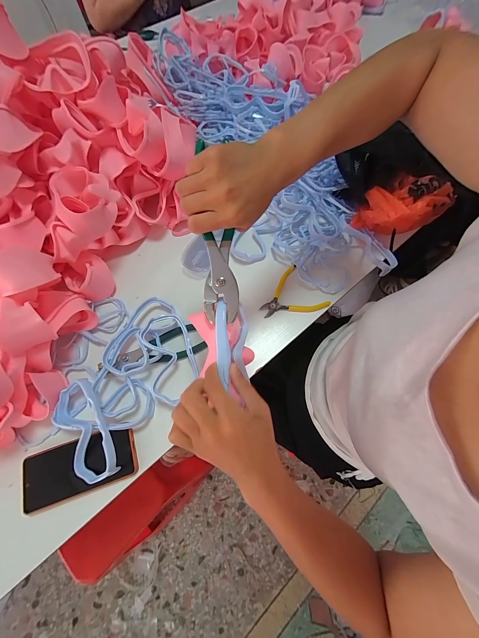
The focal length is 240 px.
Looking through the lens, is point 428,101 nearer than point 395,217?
Yes

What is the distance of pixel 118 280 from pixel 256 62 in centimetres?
70.1

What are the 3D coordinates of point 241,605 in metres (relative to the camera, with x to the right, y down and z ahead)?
(0.006, 1.056, 0.902)

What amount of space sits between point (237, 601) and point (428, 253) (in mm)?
1873

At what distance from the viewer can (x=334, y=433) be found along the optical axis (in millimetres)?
435

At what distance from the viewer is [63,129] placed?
1.402 feet

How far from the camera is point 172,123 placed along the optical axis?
1.553 ft

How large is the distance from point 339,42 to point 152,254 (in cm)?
86.5

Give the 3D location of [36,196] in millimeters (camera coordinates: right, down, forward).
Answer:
(-363, -218, 437)

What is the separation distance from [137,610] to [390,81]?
154.1cm

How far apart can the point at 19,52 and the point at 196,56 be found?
45.2cm

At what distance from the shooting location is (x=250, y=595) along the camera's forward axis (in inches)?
35.45

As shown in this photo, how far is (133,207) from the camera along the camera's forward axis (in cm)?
49.2

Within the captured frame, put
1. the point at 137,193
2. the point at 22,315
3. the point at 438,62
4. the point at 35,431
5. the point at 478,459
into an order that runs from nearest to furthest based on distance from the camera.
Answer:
the point at 478,459, the point at 438,62, the point at 22,315, the point at 35,431, the point at 137,193

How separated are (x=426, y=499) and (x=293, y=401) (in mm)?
415

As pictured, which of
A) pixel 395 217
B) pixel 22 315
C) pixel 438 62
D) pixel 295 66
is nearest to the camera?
pixel 438 62

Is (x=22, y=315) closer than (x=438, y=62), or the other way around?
(x=438, y=62)

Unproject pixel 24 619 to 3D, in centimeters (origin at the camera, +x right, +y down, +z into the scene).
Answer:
(-79.2, 110.7, 90.1)

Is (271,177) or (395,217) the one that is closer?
(271,177)

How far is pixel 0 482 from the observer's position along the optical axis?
37.9 cm

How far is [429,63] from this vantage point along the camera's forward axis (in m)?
0.239

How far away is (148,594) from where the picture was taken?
91.1 centimetres

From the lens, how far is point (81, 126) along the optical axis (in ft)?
1.385
